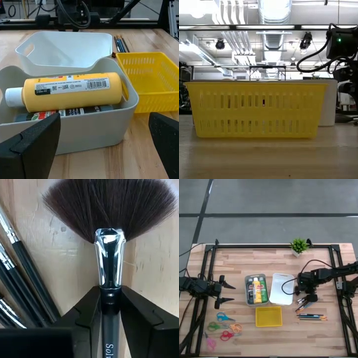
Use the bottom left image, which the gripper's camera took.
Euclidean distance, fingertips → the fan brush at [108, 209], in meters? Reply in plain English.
roughly 0.055 metres

